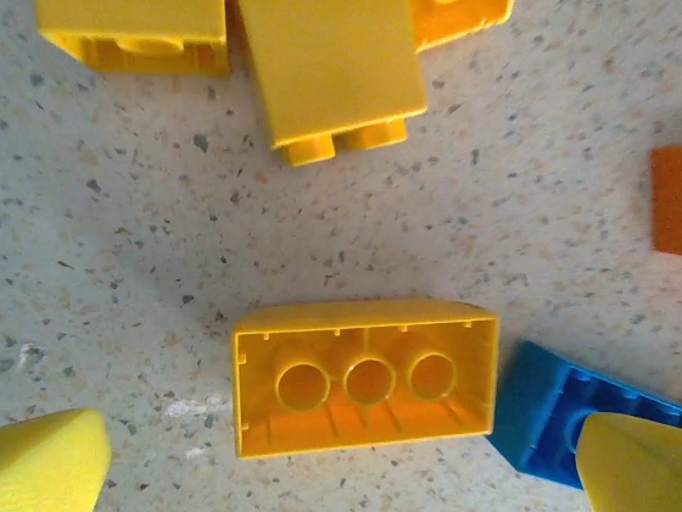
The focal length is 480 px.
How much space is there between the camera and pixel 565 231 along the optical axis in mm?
141

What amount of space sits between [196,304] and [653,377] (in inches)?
5.79

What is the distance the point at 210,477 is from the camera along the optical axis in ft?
0.431

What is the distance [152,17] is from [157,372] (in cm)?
8.5

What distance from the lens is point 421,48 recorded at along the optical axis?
0.375 feet

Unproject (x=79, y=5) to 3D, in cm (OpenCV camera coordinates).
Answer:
(-4.5, -4.3, 8.0)

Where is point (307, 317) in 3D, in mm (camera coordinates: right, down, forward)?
(-8, 15, 113)

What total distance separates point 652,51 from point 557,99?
0.033 meters

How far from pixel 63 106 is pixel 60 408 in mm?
76

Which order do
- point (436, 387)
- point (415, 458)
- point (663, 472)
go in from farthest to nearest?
1. point (415, 458)
2. point (436, 387)
3. point (663, 472)

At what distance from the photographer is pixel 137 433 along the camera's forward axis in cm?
12.5

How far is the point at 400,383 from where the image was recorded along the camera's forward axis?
11.9 cm

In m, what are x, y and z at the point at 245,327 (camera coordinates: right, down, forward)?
(-0.021, 0.016, 0.105)

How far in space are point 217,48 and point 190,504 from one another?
119 mm

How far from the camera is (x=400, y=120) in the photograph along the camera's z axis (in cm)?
9.9

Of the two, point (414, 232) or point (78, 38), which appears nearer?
point (78, 38)

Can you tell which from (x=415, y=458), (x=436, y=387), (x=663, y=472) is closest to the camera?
(x=663, y=472)

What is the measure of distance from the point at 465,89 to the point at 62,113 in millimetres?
101

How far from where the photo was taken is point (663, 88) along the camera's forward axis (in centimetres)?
13.9

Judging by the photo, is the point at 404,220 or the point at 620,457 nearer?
the point at 620,457

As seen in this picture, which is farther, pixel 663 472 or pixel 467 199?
pixel 467 199

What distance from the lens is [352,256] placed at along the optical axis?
5.09 inches

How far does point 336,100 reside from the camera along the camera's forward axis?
0.298 ft
